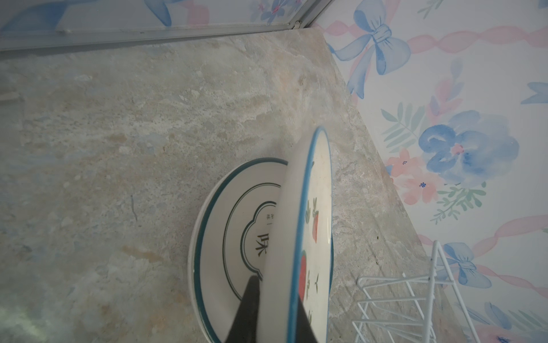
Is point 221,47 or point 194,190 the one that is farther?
point 221,47

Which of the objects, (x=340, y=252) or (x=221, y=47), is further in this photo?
(x=340, y=252)

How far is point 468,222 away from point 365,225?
299 mm

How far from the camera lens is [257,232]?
173 mm

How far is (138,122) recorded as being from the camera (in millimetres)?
164

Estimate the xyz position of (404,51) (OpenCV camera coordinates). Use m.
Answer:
(0.267, -0.230, 0.378)

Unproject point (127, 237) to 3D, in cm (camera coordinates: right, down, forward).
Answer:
(-10.6, 4.2, 14.2)

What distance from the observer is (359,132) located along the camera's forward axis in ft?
1.450

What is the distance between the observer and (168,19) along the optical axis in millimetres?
243

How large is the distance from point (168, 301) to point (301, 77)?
34.6 centimetres

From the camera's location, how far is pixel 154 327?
139 millimetres

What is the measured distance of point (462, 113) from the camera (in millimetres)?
371

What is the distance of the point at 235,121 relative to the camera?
8.99 inches

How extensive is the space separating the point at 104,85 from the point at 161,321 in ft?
0.585

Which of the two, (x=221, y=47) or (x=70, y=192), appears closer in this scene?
(x=70, y=192)

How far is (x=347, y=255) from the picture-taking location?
30.6 cm

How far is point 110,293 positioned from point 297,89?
0.327m
